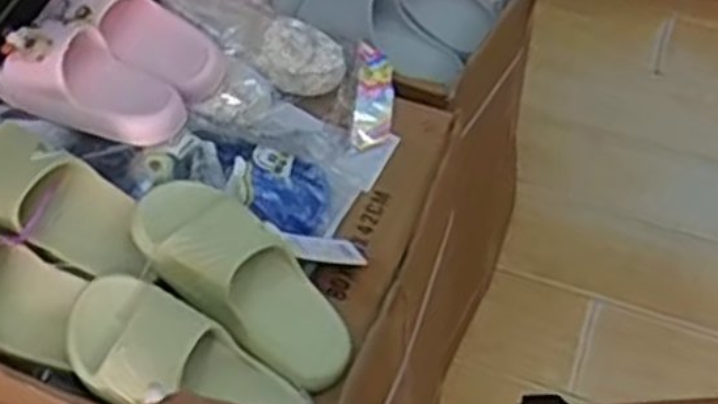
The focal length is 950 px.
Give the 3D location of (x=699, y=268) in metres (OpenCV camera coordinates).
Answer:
(0.624, 0.120, 1.783)

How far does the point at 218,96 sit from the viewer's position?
102.6cm

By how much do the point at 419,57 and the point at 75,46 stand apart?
0.420 metres

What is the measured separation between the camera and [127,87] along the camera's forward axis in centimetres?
96.8

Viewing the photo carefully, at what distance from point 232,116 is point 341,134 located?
0.120 m

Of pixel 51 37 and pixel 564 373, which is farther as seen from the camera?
pixel 564 373

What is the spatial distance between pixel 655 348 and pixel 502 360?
270 mm

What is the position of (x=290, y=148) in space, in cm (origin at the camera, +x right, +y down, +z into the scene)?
(-7.5, -5.8, 102.9)

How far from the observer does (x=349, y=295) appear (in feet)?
3.032

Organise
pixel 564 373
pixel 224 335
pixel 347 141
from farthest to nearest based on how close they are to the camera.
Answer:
pixel 564 373 > pixel 347 141 > pixel 224 335

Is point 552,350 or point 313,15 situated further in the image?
point 552,350

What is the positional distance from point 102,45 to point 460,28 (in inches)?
17.62

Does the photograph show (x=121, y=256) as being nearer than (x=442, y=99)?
Yes

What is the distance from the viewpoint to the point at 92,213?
2.954ft

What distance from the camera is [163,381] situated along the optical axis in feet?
2.516

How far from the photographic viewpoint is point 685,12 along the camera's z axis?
2.170 meters

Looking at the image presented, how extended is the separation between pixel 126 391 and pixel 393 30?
1.892ft

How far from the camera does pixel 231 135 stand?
3.297ft

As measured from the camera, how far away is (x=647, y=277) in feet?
5.853

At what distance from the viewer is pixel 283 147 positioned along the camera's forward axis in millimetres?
1030

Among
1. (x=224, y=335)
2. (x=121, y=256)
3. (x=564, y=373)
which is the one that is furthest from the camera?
(x=564, y=373)

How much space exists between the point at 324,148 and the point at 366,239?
0.390 feet

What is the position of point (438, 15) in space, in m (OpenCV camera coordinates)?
(0.099, -0.233, 1.182)
